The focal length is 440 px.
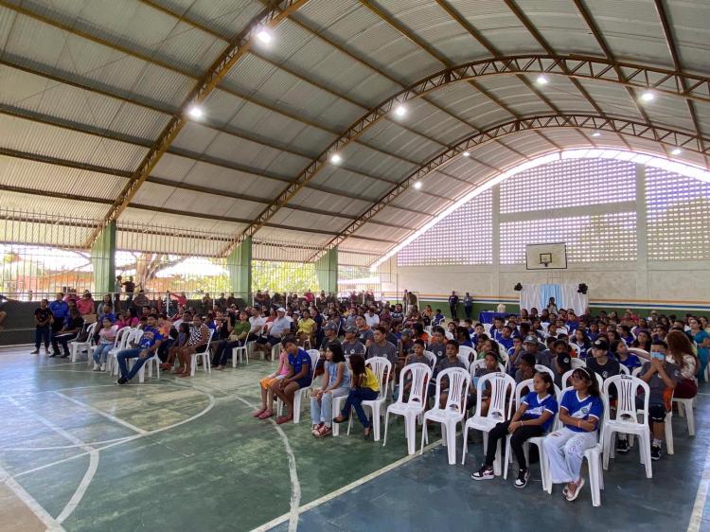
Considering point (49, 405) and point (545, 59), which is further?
point (545, 59)

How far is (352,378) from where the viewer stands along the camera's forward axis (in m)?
5.53

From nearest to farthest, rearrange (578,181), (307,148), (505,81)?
1. (505,81)
2. (307,148)
3. (578,181)

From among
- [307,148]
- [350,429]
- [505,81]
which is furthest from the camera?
[307,148]

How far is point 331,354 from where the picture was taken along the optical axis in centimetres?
573

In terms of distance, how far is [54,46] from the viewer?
1033 centimetres

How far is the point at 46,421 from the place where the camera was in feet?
19.2

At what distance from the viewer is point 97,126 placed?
12.8 metres

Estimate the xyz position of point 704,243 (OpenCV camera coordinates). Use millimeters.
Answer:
(13837, -880, 17344)

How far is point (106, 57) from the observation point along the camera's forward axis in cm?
1094

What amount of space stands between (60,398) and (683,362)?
8.96 m

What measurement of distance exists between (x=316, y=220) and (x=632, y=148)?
1392cm

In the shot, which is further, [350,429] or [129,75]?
[129,75]

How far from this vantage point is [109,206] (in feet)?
50.5

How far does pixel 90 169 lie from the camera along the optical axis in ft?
45.3

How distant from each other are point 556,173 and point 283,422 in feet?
64.9

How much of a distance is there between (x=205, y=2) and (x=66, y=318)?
27.8 feet

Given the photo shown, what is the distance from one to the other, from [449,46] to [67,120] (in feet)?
36.3

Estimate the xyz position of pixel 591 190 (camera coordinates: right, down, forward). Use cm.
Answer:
(1082, -345, 2009)

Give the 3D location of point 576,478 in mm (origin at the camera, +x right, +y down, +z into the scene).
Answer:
(1930, 1856, 3828)

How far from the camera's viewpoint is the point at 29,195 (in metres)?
13.5

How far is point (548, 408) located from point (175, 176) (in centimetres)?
1458
